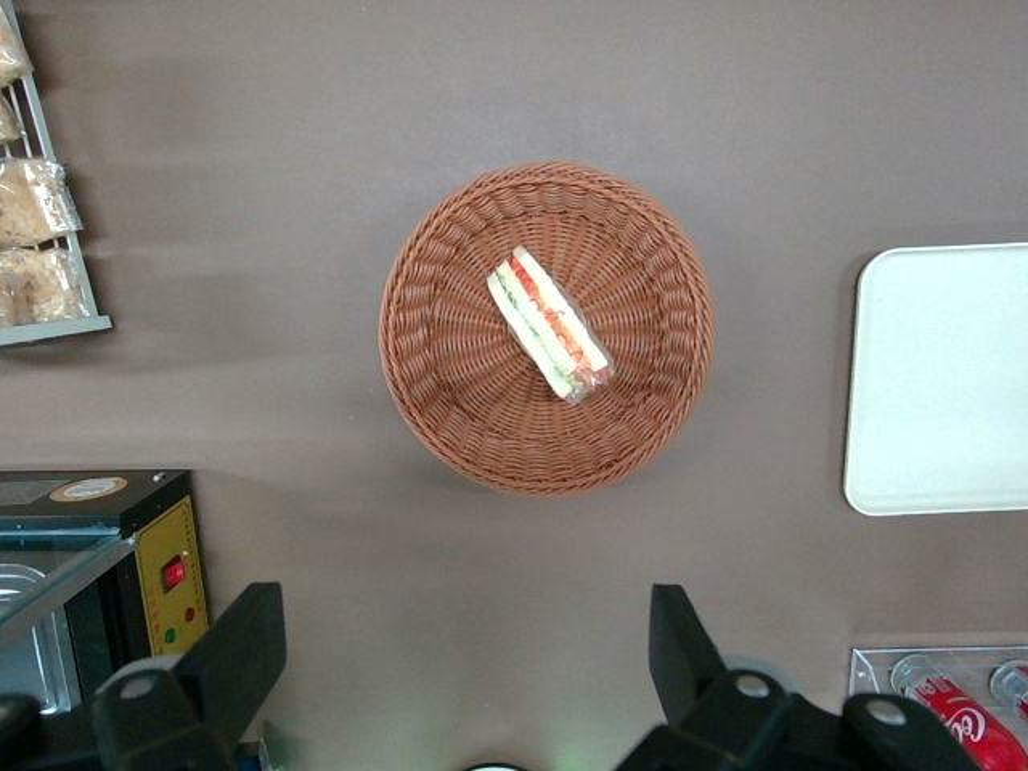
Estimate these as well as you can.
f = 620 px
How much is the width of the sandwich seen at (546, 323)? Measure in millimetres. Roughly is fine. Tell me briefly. 52 millimeters wide.
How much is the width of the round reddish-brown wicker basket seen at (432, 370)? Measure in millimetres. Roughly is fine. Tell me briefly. 292 millimeters wide.
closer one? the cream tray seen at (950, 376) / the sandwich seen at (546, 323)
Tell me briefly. Pretty sure it's the sandwich.
